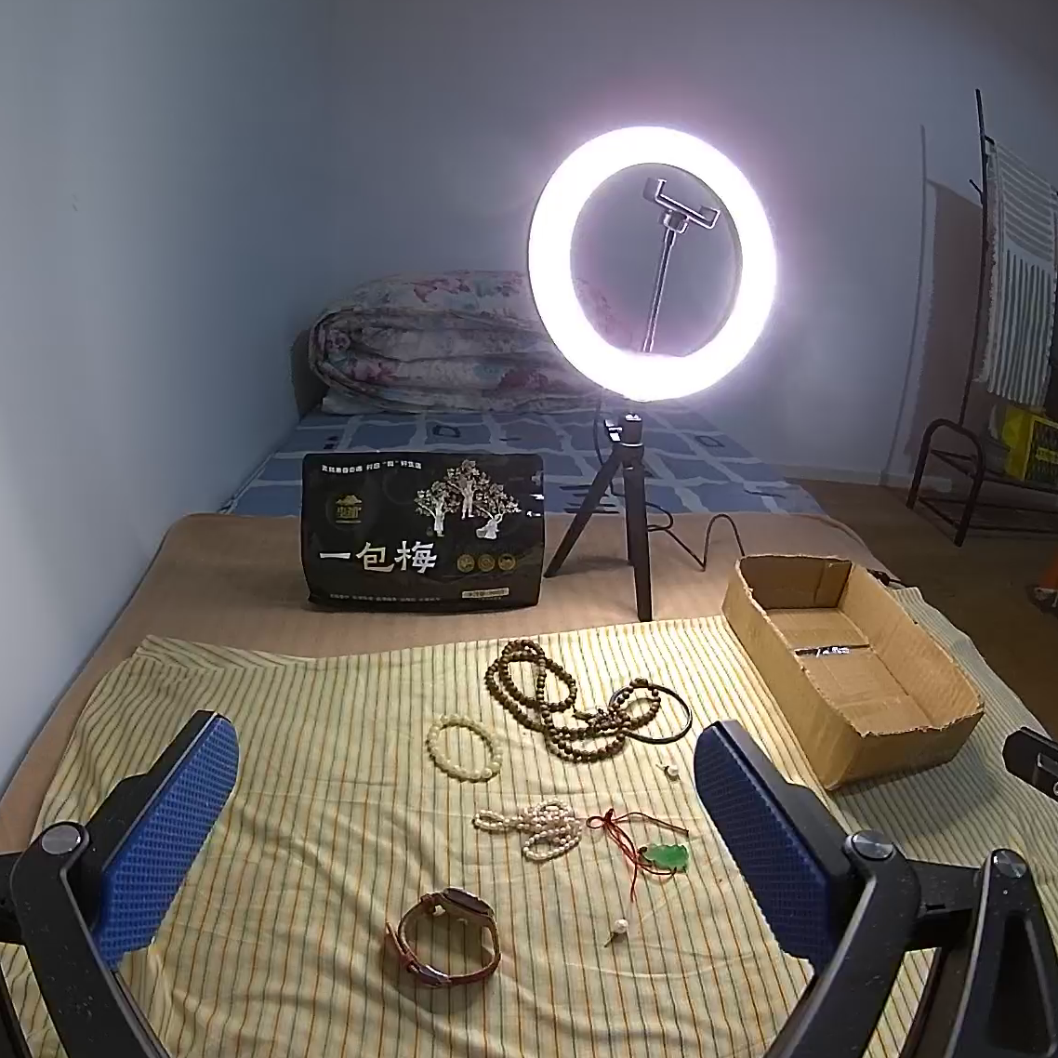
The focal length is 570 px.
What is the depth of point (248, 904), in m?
0.277
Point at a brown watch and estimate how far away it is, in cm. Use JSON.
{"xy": [456, 902], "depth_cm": 27.4}
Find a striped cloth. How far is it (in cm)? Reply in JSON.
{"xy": [270, 986], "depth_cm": 23.2}
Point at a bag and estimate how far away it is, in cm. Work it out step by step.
Pixel: (399, 529)
Opposite edges: (301, 531), (544, 531)
Apparent size = 544 - 301 = 243 px
Actual size: about 23.2 cm
Depth = focal length * actual size / apparent size = 570 * 23.2 / 243 = 54.4 cm
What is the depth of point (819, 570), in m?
0.528
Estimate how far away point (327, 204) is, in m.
1.354
